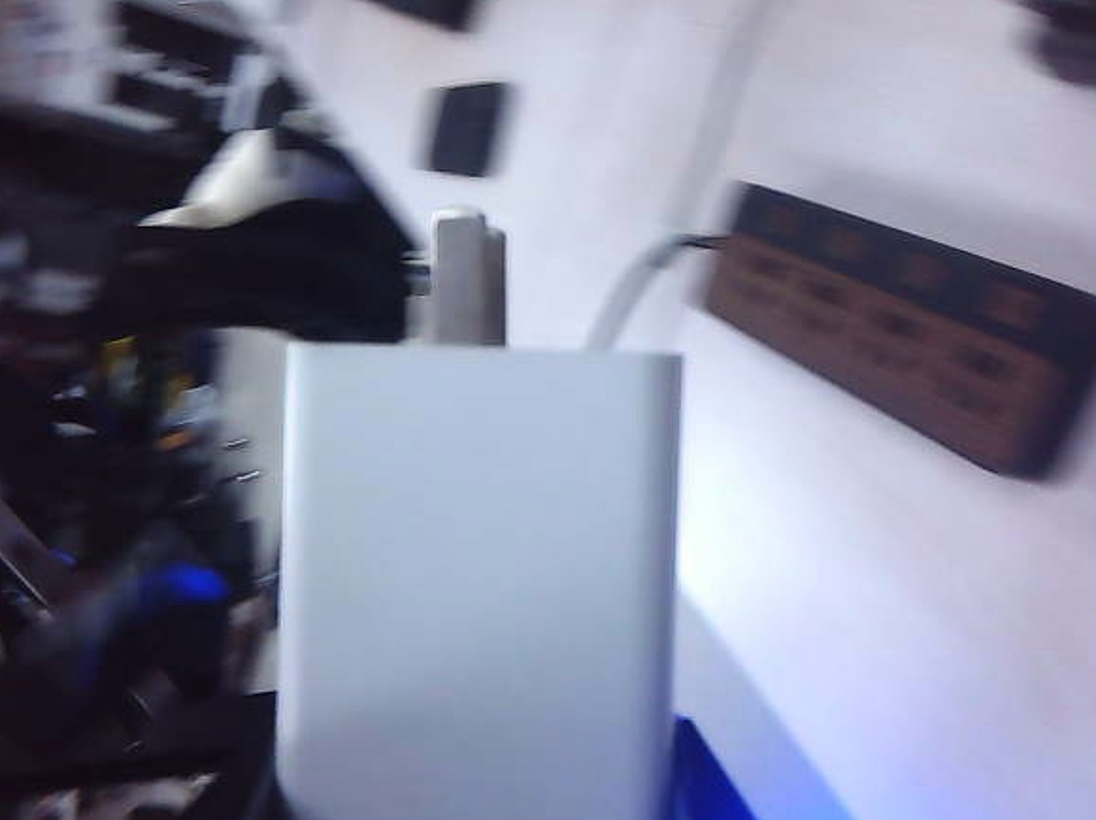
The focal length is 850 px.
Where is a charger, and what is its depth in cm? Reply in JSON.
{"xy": [480, 583], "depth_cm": 9.5}
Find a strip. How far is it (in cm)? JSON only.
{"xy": [912, 328], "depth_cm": 34.6}
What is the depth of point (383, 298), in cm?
209.7
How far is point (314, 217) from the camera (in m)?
2.025
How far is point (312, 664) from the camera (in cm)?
9.3
